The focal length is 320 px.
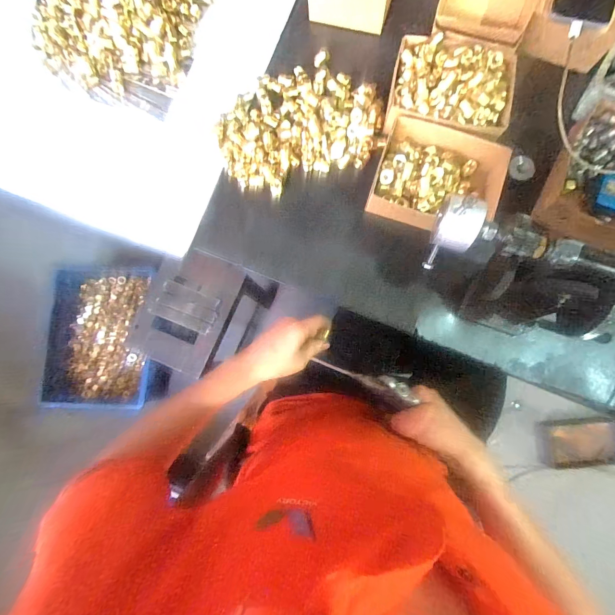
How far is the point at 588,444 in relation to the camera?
98.6 centimetres

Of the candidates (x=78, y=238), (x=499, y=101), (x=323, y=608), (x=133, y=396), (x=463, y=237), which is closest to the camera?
(x=323, y=608)

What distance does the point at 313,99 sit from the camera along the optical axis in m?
0.462

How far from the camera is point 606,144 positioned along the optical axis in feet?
1.431

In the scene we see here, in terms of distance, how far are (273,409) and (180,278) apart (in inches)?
14.25

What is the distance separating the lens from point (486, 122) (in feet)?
1.391

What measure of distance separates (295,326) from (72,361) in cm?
95.0

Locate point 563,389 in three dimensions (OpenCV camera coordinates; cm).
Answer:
(34.8, 11.1, 43.1)

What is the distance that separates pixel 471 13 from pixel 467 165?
0.799 ft

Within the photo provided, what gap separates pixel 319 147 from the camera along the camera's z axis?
1.493 feet

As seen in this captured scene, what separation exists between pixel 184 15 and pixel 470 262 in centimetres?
58.3

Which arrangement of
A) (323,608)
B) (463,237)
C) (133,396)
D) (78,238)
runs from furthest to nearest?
(78,238) → (133,396) → (463,237) → (323,608)

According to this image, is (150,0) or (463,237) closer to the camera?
(463,237)

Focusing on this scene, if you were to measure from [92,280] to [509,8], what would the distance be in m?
1.204

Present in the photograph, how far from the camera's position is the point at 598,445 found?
0.991 m

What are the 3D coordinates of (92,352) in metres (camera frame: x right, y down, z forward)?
(-0.666, 0.140, 0.982)

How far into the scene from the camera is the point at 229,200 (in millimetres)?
468

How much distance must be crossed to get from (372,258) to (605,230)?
0.282 m

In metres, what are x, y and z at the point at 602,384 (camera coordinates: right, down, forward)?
(0.398, 0.104, 0.427)

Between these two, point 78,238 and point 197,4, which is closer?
point 197,4

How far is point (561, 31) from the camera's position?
1.395 ft

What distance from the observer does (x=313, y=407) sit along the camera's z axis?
0.513m

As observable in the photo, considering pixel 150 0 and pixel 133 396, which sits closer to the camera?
pixel 150 0
